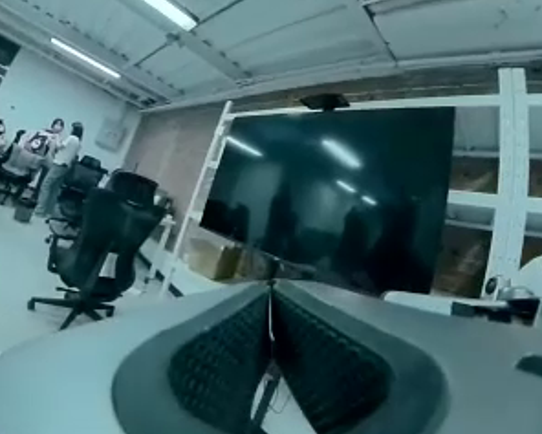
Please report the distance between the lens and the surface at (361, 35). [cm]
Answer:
197.0cm
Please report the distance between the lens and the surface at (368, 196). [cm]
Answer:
97.7cm
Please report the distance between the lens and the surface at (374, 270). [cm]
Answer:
92.0cm
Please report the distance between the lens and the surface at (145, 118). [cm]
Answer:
487.9cm
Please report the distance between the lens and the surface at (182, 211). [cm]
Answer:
334.1cm
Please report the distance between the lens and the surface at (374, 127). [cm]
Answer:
100.5cm
